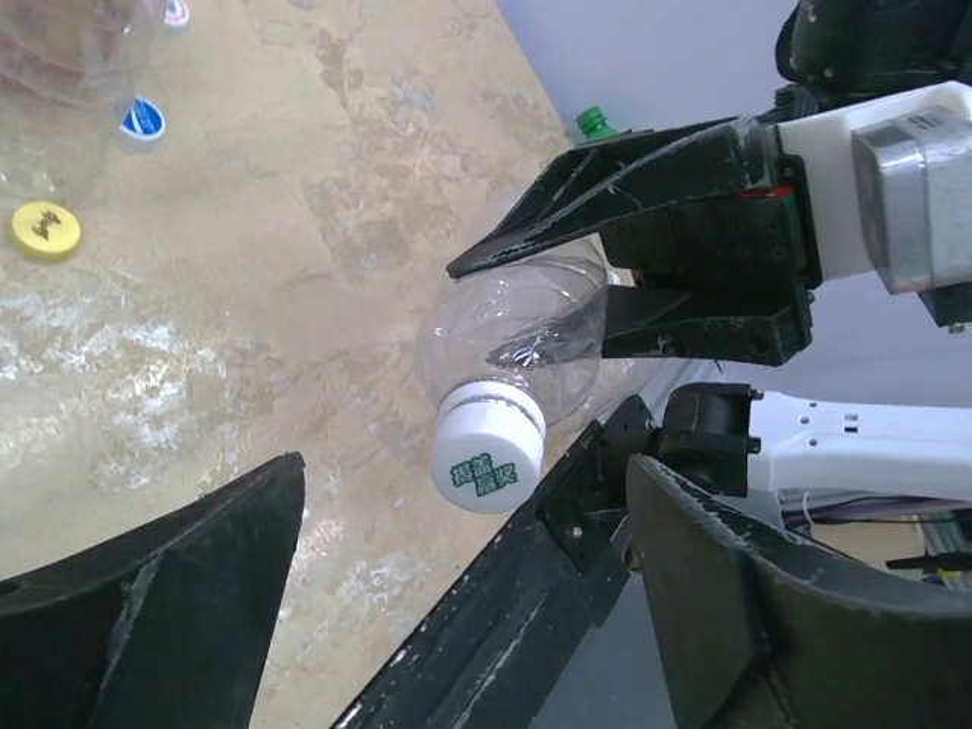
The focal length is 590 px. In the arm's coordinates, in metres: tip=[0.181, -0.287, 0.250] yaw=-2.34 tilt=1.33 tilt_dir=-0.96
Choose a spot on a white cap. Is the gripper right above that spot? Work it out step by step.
White cap: pixel (488, 451)
Going straight down, the gripper lands at: (444, 473)
Error right in the image ≈ 0.006 m
Error up in the image ≈ 0.005 m
Image right, in the arm's axes = (cos(yaw), sin(yaw)) = (cos(-2.34), sin(-2.34)) = (-0.696, -0.718)
Image up, in the arm's axes = (-sin(yaw), cos(yaw)) = (0.718, -0.696)
Move = error right · image right + error up · image up = 0.006 · (-0.696, -0.718) + 0.005 · (0.718, -0.696) = (-0.001, -0.008) m
Target = tip + move = (0.181, -0.287) + (-0.001, -0.008) = (0.180, -0.295) m
Distance to move = √((-0.001)² + (-0.008)²) = 0.008 m
Lined up (within 0.02 m)? 0.008 < 0.02, so yes
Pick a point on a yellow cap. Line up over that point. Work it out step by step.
Yellow cap: pixel (46, 231)
Going straight down, the gripper lands at: (444, 473)
Error right in the image ≈ -0.107 m
Error up in the image ≈ 0.150 m
Image right, in the arm's axes = (cos(yaw), sin(yaw)) = (cos(-2.34), sin(-2.34)) = (-0.696, -0.718)
Image up, in the arm's axes = (-sin(yaw), cos(yaw)) = (0.718, -0.696)
Move = error right · image right + error up · image up = -0.107 · (-0.696, -0.718) + 0.150 · (0.718, -0.696) = (0.182, -0.028) m
Target = tip + move = (0.181, -0.287) + (0.182, -0.028) = (0.363, -0.315) m
Distance to move = √(0.182² + (-0.028)²) = 0.184 m
Lined up before moving (within 0.02 m)? 0.184 ≥ 0.02, so no
